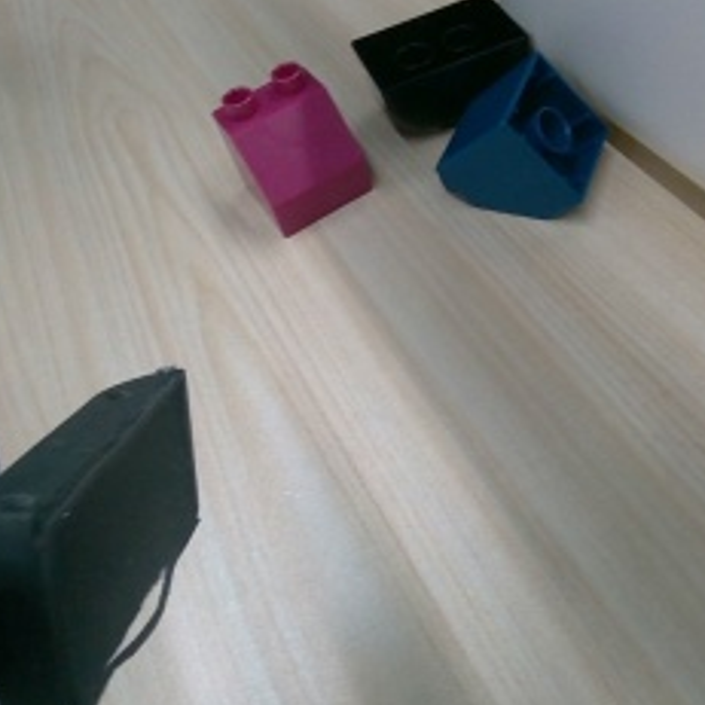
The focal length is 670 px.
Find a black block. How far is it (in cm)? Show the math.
Pixel: (434, 59)
Endpoints: (383, 93), (517, 26)
Apparent span = √((517 - 383)² + (93 - 26)²) = 150 px
Real span ≈ 4.7 cm
Distance from the camera = focal length · real span / apparent span = 670 · 4.7 / 150 = 21.0 cm
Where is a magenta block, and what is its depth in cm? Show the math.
Pixel: (303, 166)
Endpoints: (260, 88), (331, 213)
Apparent span = √((331 - 260)² + (213 - 88)²) = 144 px
Real span ≈ 4.1 cm
Distance from the camera = focal length · real span / apparent span = 670 · 4.1 / 144 = 19.1 cm
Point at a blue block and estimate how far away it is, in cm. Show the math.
Pixel: (523, 151)
Endpoints: (475, 203), (579, 99)
Apparent span = √((579 - 475)² + (203 - 99)²) = 147 px
Real span ≈ 4.1 cm
Distance from the camera = focal length · real span / apparent span = 670 · 4.1 / 147 = 18.7 cm
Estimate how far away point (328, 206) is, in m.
0.20
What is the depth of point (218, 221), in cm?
21.0
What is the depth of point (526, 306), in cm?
17.3
